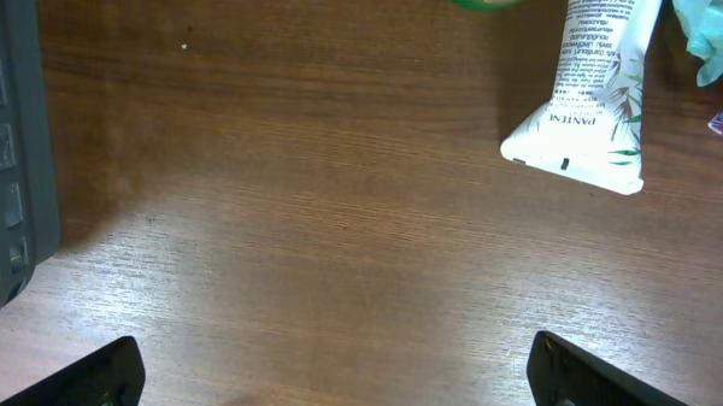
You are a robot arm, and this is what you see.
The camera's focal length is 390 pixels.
1. move needed by the fingertips to reach the white tube, gripper frame
Give it in cm. Roughly is fine.
right: 13cm, up: 2cm, forward: 13cm
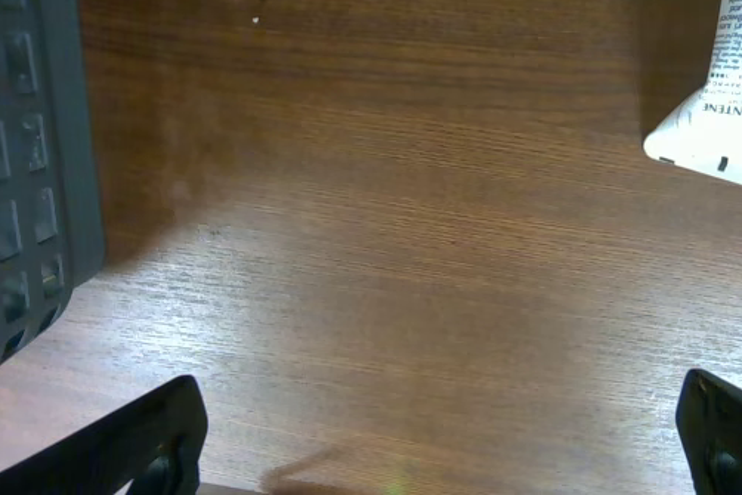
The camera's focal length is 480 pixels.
2. move needed by the fingertips to reach the white tube, gripper frame
Give it in cm. Roughly is fine.
right: 13cm, up: 2cm, forward: 13cm
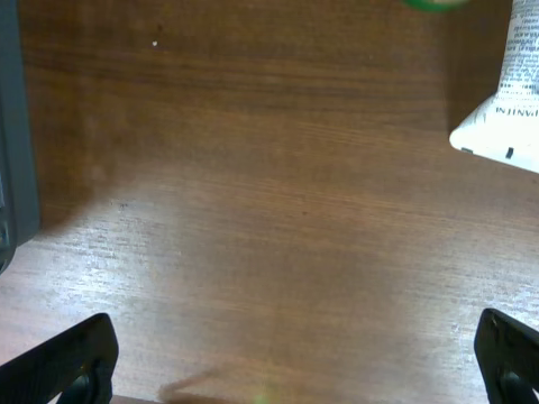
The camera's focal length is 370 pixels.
3. move needed by the fingertips to reach the white tube, gripper frame
Give it in cm. Roughly is fine.
right: 13cm, up: 2cm, forward: 13cm
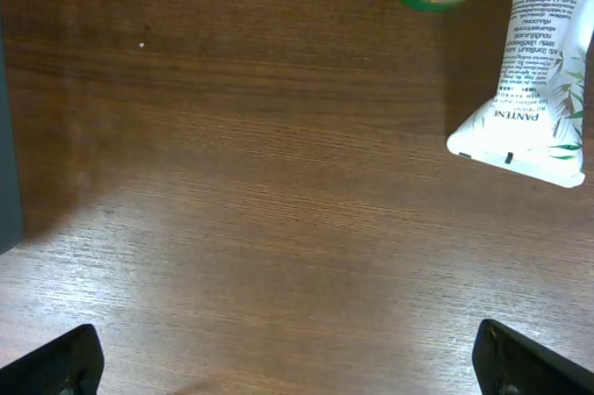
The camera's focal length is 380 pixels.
4. move needed by the fingertips to reach the white tube, gripper frame
Give it in cm. Roughly is fine.
right: 13cm, up: 2cm, forward: 13cm
